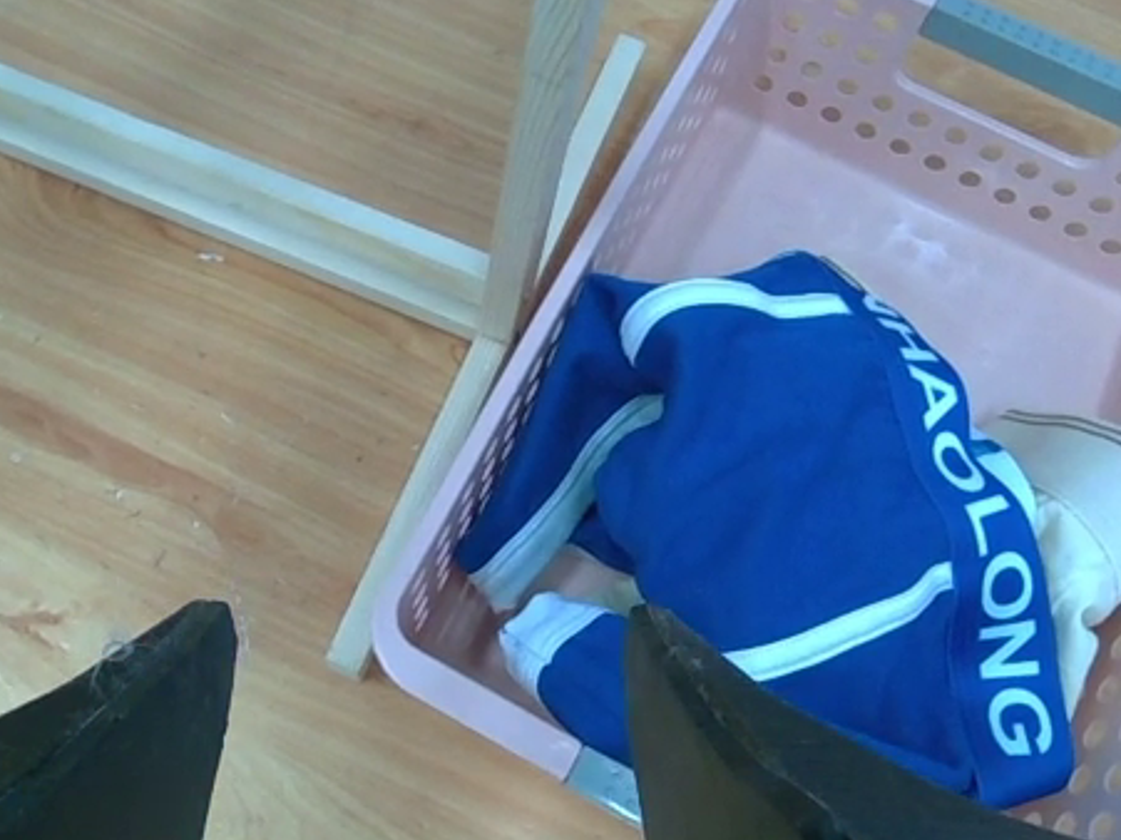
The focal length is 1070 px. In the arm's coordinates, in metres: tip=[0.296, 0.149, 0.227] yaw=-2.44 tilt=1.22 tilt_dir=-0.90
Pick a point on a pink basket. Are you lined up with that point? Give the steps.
Pink basket: pixel (1017, 177)
Where the gripper would land if lowered vertically: (409, 779)
Offset right in the image: about 0.223 m
Offset up in the image: about 0.216 m
Image right, in the arm's axes = (cos(yaw), sin(yaw)) = (cos(-2.44), sin(-2.44)) = (-0.764, -0.645)
Image up, in the arm's axes = (-sin(yaw), cos(yaw)) = (0.645, -0.764)
Move = offset right * image right + offset up * image up = 0.223 * (-0.764, -0.645) + 0.216 * (0.645, -0.764) = (-0.031, -0.309) m
Goal = tip + move = (0.296, 0.149) + (-0.031, -0.309) = (0.265, -0.160) m
Length of the move = sqrt((-0.031)^2 + (-0.309)^2) = 0.311 m
Lined up (within 0.02 m)? 0.311 >= 0.02, so no
